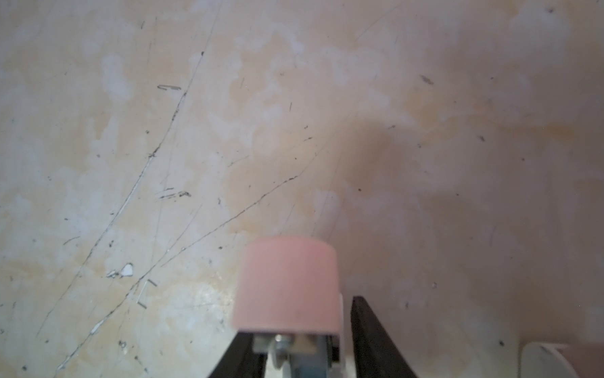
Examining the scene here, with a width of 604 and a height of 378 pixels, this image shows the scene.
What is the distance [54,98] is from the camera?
0.125 metres

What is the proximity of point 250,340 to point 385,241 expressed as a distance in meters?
0.067

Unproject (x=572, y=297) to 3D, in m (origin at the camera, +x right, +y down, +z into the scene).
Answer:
(0.115, 0.044, 0.094)

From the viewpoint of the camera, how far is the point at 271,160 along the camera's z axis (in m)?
0.110

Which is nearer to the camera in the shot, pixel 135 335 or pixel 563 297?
pixel 563 297

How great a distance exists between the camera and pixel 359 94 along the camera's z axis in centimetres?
10.4

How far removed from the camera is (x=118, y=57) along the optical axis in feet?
0.394

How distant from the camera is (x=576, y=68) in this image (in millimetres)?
93

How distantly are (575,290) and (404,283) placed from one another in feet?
0.231

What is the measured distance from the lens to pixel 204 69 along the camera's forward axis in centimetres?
11.4

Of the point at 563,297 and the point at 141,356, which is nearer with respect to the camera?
the point at 563,297

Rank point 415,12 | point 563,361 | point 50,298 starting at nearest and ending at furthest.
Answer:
1. point 563,361
2. point 415,12
3. point 50,298

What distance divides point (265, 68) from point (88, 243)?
12.5 cm

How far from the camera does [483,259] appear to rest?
9.8 cm

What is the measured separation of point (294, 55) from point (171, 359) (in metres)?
0.153

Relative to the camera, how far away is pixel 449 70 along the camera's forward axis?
0.099m

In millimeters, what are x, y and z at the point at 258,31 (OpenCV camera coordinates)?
(-21, -72, 110)
